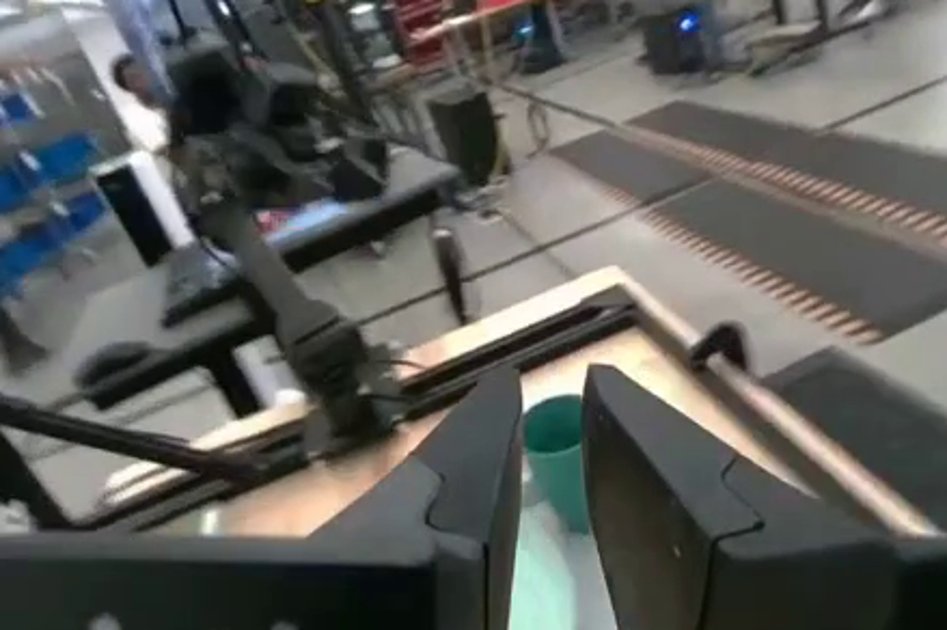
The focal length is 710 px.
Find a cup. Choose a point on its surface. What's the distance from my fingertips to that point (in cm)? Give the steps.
Where the fingertips would meet: at (554, 402), depth ≈ 10.9 cm
Cup: at (551, 426), depth ≈ 61.9 cm
Forward = object depth - fingertip depth = 61.9 - 10.9 = 51.0 cm
Right of the fingertips ≈ 4.7 cm
Down from the fingertips ≈ 10.8 cm
Straight-line distance = sqrt(forward^2 + right^2 + down^2) = sqrt(51.0^2 + 4.7^2 + 10.8^2) = 52.3 cm
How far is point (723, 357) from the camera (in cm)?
75.8
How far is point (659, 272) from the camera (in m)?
3.023
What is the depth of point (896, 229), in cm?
274.7
